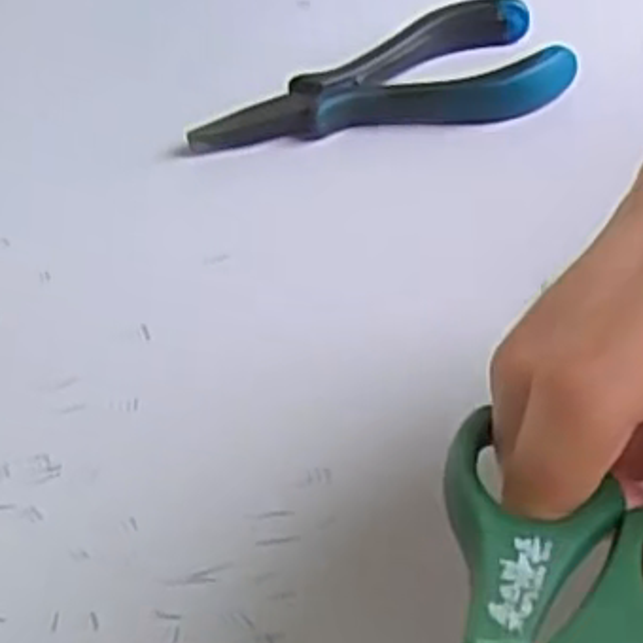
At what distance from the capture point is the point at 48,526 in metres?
0.26

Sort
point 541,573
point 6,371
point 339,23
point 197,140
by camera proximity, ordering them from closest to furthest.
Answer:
point 541,573
point 6,371
point 197,140
point 339,23

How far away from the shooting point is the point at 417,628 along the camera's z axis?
0.746 ft

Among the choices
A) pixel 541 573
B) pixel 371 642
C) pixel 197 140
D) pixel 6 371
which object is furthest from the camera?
pixel 197 140

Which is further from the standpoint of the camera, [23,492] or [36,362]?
[36,362]

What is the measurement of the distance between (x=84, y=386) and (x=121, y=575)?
5.8 cm

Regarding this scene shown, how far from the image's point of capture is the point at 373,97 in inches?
13.52

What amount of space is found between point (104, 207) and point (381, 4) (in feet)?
0.75

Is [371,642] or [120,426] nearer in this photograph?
[371,642]

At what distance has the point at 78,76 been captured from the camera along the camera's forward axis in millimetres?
638

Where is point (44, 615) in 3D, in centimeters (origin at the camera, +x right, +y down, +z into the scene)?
(-5.6, 6.0, 24.1)

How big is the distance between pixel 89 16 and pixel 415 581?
455mm

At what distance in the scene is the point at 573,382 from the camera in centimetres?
16.2

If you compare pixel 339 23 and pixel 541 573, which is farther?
pixel 339 23

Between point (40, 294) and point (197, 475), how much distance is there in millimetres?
84

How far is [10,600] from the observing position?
0.803 feet

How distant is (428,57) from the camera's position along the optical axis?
373 mm

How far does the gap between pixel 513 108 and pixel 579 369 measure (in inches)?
7.75

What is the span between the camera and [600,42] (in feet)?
1.99

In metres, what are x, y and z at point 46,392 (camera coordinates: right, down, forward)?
(-0.068, 0.017, 0.287)

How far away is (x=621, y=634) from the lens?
15.8cm

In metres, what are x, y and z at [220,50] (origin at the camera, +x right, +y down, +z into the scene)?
(-0.057, -0.154, 0.626)

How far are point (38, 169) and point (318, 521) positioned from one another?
481mm
